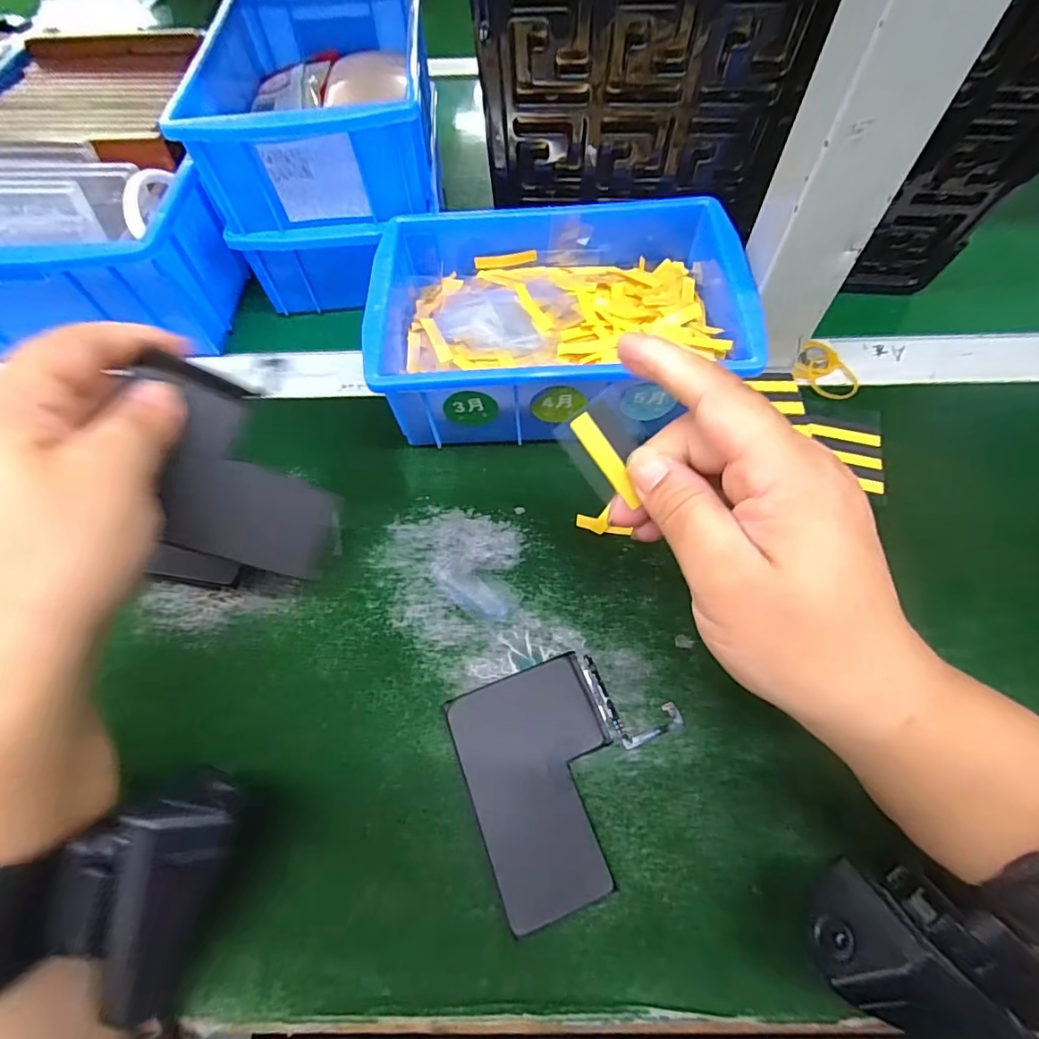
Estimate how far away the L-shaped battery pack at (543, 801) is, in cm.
21.8
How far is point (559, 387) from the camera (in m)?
0.271
